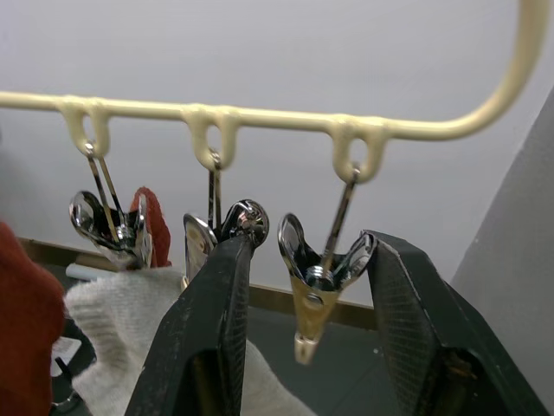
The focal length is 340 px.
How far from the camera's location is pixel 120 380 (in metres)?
0.128

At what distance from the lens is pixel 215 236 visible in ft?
0.387

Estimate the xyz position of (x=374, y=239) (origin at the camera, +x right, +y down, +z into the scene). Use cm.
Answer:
(2.7, 0.9, 9.7)

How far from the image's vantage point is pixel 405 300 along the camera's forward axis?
0.239 feet

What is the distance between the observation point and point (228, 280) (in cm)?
7.4

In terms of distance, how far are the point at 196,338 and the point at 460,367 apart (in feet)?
0.157

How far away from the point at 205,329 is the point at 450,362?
4.5cm

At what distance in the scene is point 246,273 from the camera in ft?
0.284

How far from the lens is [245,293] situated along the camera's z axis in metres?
0.084

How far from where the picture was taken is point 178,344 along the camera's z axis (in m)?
0.062

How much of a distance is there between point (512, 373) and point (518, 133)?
74.3 cm

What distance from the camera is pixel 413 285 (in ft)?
0.233

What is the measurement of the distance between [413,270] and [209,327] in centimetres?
4.5

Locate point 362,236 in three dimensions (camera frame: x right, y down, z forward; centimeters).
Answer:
(2.6, 0.9, 10.6)

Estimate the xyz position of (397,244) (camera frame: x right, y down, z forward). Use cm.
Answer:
(3.1, 1.0, 8.8)

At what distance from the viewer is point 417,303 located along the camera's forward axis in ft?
0.223

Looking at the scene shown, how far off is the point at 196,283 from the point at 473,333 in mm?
56

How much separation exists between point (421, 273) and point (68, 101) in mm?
141
